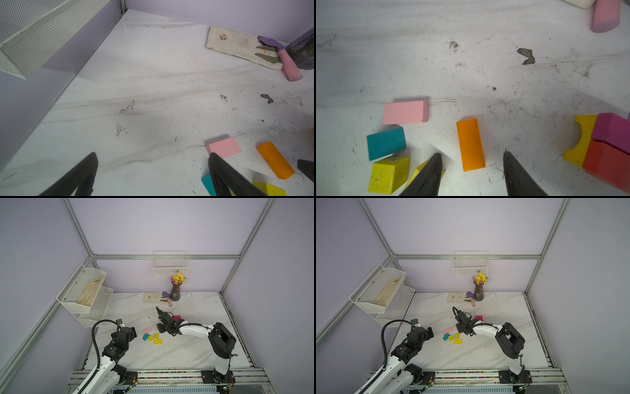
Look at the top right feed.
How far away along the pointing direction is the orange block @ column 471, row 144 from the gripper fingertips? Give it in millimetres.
39 mm

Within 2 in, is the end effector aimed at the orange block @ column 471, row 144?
yes

